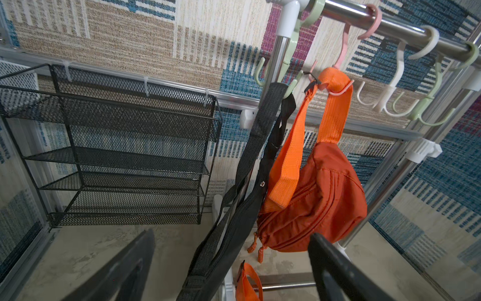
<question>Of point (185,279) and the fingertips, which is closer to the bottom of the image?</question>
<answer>point (185,279)</answer>
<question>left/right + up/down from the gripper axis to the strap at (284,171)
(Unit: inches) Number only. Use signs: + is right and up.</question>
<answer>+3.3, -2.8</answer>
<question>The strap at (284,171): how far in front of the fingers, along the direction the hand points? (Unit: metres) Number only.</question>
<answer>0.164</answer>
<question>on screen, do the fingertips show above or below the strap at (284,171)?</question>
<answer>below</answer>
